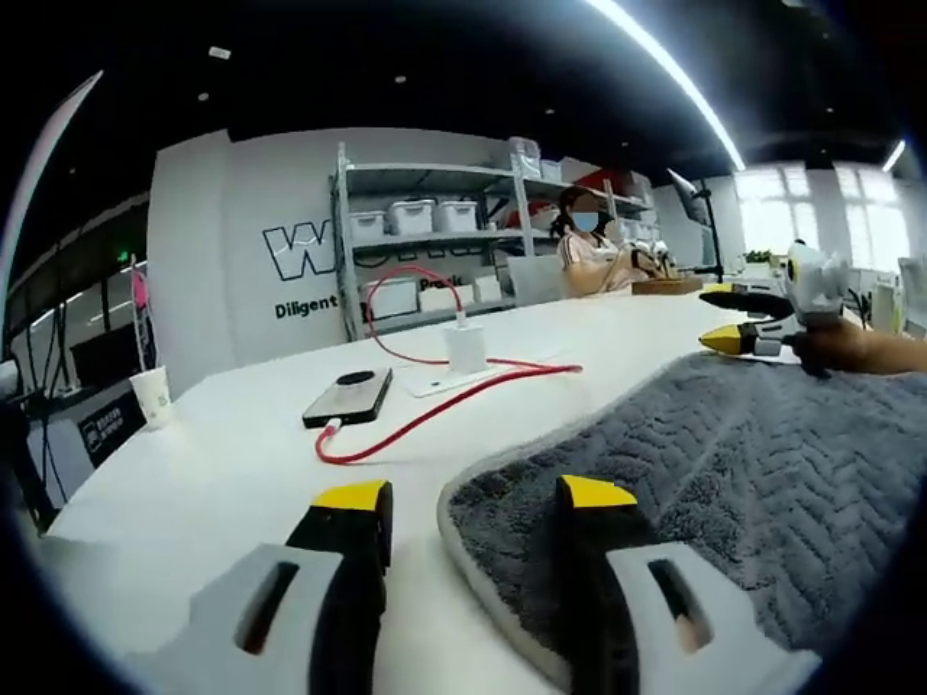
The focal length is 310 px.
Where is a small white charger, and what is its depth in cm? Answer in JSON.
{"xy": [465, 339], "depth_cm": 36.7}
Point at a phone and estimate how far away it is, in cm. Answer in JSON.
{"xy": [352, 398], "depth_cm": 30.0}
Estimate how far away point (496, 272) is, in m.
2.878
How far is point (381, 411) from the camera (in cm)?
28.5
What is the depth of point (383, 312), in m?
2.183
